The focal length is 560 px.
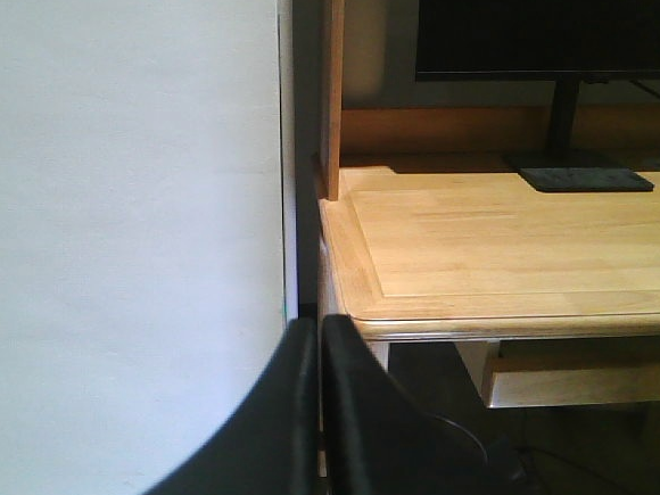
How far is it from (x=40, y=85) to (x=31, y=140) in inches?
2.91

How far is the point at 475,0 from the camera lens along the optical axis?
2.482 feet

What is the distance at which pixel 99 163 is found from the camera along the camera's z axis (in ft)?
2.412

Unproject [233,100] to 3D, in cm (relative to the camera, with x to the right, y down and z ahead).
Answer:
(-12.4, -18.9, 71.2)

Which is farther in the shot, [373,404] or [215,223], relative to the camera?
[215,223]

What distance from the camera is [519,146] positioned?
1.002 meters

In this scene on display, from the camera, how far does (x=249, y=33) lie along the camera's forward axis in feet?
2.222

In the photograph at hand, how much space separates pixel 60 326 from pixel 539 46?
80.8cm

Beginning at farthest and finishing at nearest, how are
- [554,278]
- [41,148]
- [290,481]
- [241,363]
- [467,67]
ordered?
[241,363] → [467,67] → [41,148] → [554,278] → [290,481]

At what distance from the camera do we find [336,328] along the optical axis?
113 mm

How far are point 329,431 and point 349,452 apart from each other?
0.029 meters

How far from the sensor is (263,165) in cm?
75.5

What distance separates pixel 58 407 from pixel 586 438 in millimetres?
1180

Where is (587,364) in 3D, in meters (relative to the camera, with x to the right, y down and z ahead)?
(0.254, 0.115, 0.576)

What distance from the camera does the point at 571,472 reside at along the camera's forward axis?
1329 mm

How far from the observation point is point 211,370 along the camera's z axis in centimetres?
90.0

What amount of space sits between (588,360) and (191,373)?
579 mm

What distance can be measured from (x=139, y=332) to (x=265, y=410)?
830mm

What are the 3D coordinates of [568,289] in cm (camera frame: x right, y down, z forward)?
(23.9, 4.2, 58.1)

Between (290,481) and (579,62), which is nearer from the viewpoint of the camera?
(290,481)

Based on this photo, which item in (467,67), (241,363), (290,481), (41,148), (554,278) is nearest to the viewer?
(290,481)

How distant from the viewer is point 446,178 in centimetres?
87.6
